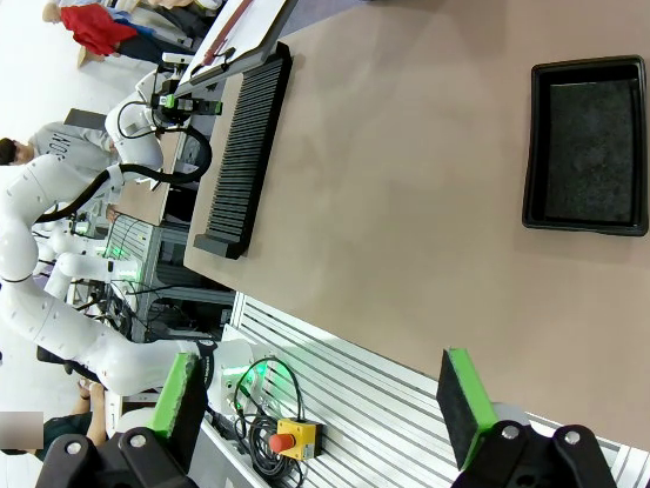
Q1. What's farther from the viewpoint: pixel (75, 336) or the rack at (241, 151)?
A1. rack at (241, 151)

Q2. depth of pixel (196, 27)
Use cm. A rough figure will do. Number only.
A2. 330

Q3. What's the distance from my viewpoint to pixel (615, 460) in cm? A rough figure will do. Number only.
A3. 40

Q4. Could you estimate how far pixel (82, 6) is from the camera in cm? A rough figure will do. Number only.
A4. 247

Q5. Under 39 centimetres from the camera, pixel (355, 460)?
A5. No.

Q6. what depth is pixel (407, 421) at
Use cm. A rough figure will do. Number only.
A6. 68

